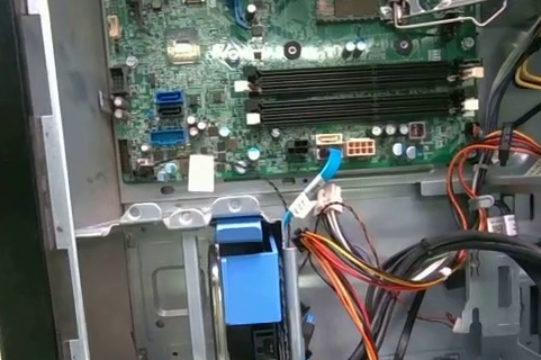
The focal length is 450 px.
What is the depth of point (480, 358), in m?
0.332
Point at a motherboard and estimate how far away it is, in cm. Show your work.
Location: (259, 66)
Endpoints: (110, 72), (479, 72)
Span in the image = 479 − 110 = 369 px
True span ≈ 24.1 cm
Depth = focal length × true span ÷ span in the image = 450 × 24.1 ÷ 369 = 29.4 cm
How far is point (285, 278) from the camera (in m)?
0.181
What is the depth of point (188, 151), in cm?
30.2
